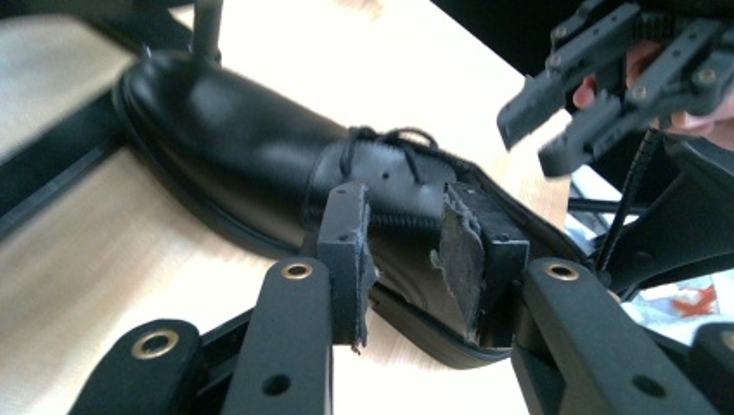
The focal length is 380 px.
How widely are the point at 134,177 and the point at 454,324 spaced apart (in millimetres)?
196

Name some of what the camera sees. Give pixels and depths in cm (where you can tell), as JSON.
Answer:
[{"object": "glossy black leather lace-up shoe", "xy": [251, 163]}, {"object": "pale wooden table", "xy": [78, 286], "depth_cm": 17.8}]

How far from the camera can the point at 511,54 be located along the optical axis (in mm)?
1234

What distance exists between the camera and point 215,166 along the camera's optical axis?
19.4cm

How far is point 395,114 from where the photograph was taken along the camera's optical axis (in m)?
0.335

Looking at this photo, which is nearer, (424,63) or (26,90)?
(26,90)

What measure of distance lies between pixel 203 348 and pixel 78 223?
0.580 feet

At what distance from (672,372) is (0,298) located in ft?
0.763

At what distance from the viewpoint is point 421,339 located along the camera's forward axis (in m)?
0.230

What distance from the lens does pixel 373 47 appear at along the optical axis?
1.204ft

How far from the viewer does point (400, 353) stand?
0.234 meters

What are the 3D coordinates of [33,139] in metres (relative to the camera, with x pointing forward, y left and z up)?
(0.189, 0.169, 0.035)

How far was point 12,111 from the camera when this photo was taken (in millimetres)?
201

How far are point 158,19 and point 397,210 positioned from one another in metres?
0.218

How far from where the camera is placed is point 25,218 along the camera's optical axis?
0.179 m

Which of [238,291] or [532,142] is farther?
[532,142]

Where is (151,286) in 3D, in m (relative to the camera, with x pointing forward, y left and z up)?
(0.191, 0.111, -0.040)

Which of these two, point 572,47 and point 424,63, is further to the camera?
point 424,63
